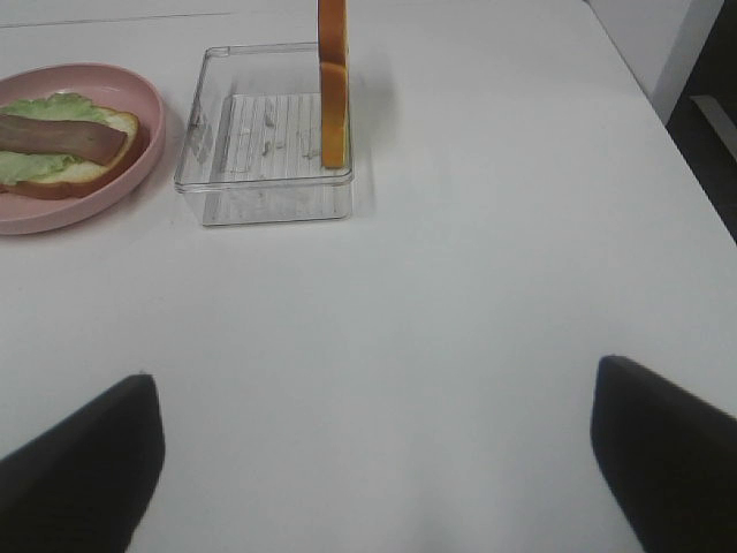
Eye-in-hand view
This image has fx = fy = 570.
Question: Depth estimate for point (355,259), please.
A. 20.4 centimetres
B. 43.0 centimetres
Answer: B

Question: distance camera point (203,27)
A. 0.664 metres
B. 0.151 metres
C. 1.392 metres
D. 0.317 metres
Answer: A

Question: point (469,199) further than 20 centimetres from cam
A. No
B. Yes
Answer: B

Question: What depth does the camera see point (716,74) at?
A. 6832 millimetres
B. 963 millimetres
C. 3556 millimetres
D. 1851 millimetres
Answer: D

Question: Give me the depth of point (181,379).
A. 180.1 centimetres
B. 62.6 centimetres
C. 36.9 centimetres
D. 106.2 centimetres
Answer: C

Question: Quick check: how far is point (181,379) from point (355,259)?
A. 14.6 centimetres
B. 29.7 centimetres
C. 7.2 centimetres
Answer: A

